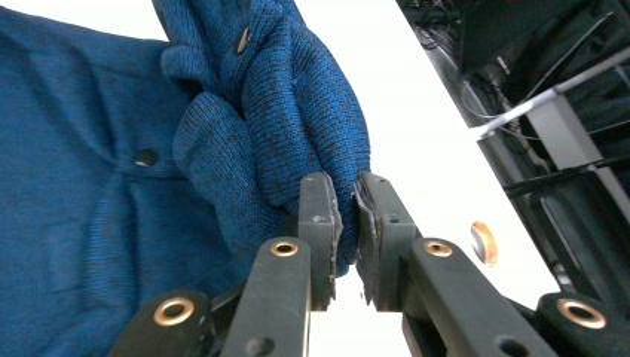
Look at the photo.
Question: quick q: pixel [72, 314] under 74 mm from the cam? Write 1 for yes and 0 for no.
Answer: 0

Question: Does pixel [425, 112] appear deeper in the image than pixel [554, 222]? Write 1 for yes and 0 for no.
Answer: 0

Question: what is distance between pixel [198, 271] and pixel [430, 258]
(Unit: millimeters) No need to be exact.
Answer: approximately 157 mm

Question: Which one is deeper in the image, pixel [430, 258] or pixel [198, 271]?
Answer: pixel [198, 271]

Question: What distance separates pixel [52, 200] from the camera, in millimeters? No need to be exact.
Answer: approximately 171 mm

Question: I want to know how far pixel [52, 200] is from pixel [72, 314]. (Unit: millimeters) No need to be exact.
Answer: approximately 60 mm

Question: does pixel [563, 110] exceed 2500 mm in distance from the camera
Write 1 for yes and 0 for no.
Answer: 0

